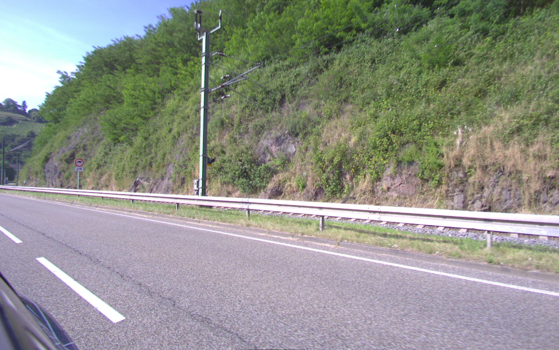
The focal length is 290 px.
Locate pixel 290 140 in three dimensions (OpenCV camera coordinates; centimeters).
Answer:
(110, -232, 2092)

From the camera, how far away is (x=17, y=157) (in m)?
73.5

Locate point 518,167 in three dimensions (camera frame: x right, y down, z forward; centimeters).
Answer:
(968, -24, 1158)

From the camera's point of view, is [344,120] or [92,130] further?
[92,130]

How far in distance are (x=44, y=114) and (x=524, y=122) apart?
286 feet

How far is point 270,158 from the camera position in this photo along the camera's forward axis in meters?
21.2

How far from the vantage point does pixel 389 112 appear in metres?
16.1

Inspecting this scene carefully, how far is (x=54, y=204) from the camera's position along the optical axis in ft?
59.0

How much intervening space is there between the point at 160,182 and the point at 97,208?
47.4ft

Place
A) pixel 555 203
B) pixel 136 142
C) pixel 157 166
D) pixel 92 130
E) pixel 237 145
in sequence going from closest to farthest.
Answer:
pixel 555 203 → pixel 237 145 → pixel 157 166 → pixel 136 142 → pixel 92 130

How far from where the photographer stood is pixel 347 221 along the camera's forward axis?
10.2m

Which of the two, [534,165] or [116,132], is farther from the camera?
[116,132]

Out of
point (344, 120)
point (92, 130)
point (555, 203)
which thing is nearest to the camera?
point (555, 203)

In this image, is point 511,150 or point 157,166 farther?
point 157,166

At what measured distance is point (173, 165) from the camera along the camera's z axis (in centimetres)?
2740

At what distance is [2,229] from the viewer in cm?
875

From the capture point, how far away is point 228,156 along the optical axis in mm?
22983

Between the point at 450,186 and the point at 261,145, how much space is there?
1307 cm

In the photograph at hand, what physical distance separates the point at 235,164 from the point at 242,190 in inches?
79.0

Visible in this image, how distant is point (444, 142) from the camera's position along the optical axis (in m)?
13.3

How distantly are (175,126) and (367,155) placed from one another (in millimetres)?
21149

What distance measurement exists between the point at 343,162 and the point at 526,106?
27.7ft

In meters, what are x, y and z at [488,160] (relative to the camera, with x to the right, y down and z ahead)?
(8.95, -0.56, 12.19)
